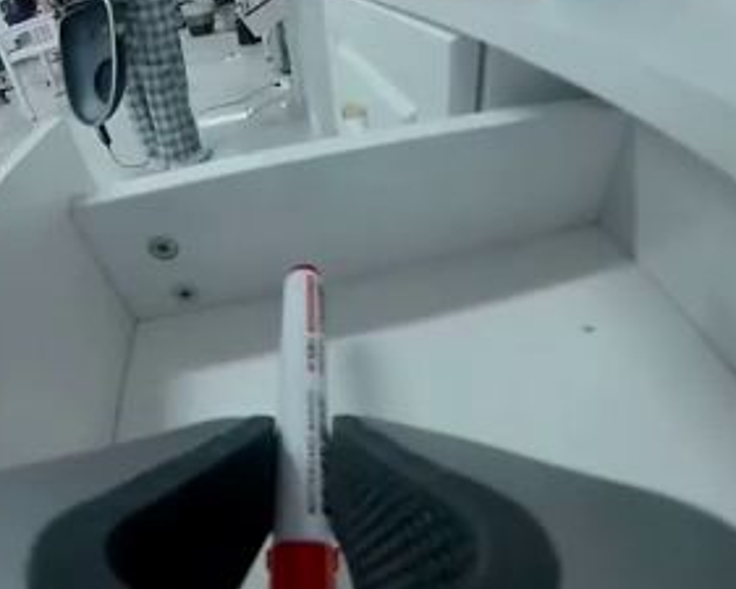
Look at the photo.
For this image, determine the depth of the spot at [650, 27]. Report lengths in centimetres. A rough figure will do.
about 11 cm

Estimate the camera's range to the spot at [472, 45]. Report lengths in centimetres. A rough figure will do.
about 16 cm

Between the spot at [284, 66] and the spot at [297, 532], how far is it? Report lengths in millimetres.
about 2793 mm

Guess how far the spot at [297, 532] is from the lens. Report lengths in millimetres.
about 98 mm

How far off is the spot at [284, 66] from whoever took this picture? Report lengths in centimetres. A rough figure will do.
about 233 cm

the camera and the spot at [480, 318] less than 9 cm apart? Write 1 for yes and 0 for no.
0

